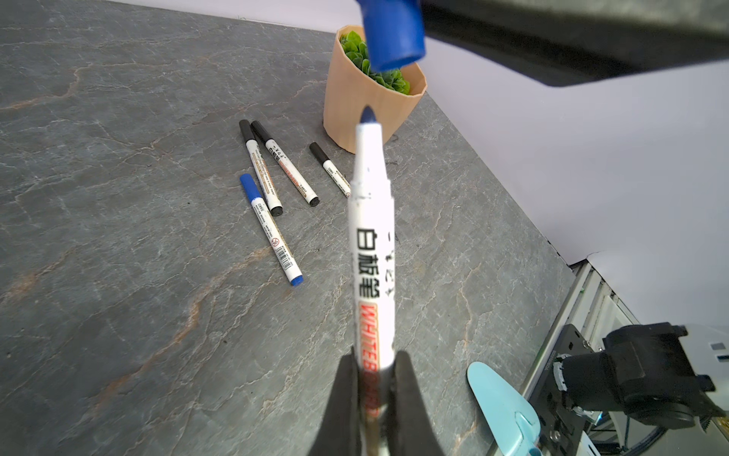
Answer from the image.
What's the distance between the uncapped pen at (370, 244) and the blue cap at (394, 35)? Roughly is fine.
roughly 2 inches

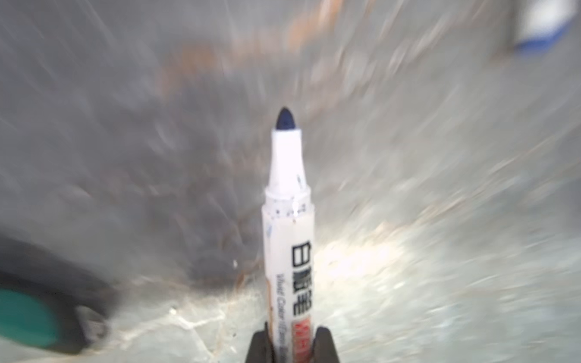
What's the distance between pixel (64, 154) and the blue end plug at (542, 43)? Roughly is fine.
roughly 8 inches

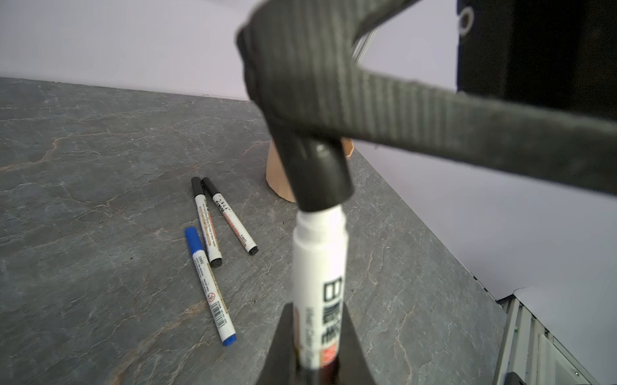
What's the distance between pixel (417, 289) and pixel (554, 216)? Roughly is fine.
roughly 13 inches

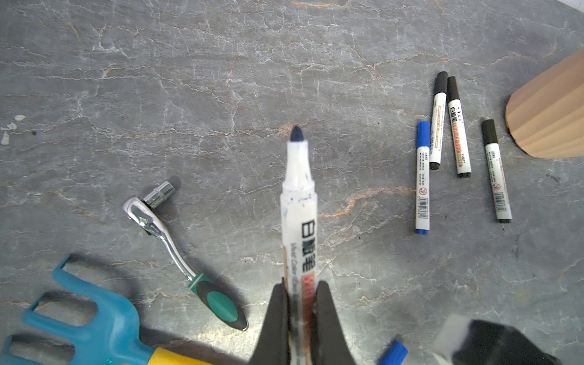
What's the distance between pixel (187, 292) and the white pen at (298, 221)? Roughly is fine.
roughly 7 inches

